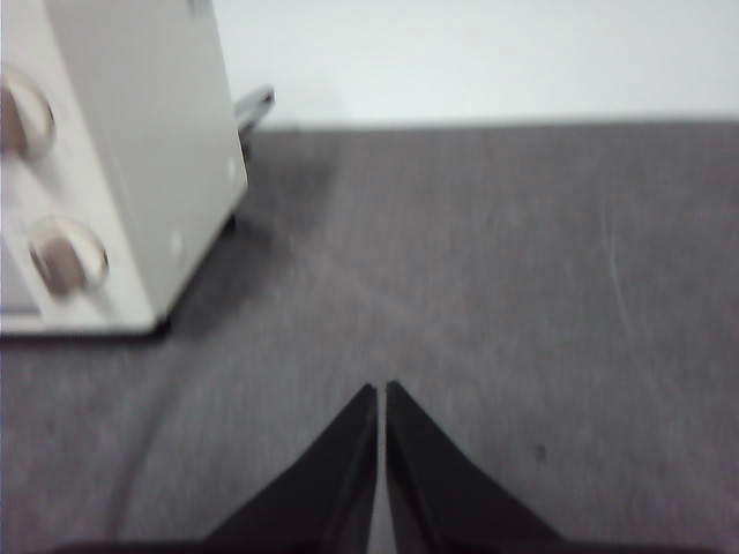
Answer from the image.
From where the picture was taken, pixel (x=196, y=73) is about 13.7 in away.
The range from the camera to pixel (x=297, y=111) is 27.8 in.
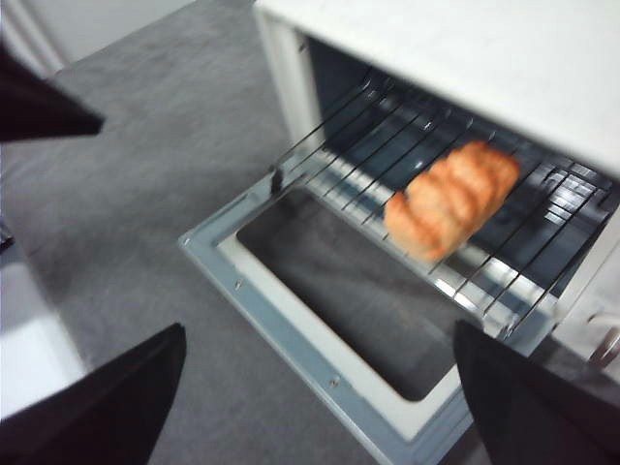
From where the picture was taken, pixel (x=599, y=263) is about 10.0 in away.
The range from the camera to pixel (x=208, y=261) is 15.9 in.
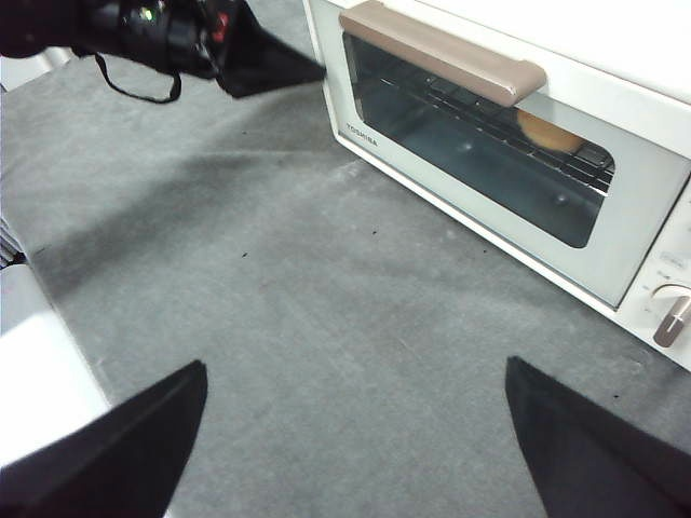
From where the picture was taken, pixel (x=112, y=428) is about 3.4 in away.
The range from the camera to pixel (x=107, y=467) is 3.2 in.
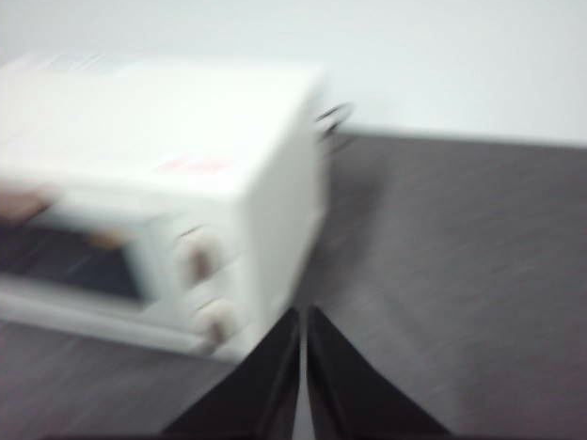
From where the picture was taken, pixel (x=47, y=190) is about 11.9 in away.
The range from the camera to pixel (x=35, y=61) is 19.5 in.
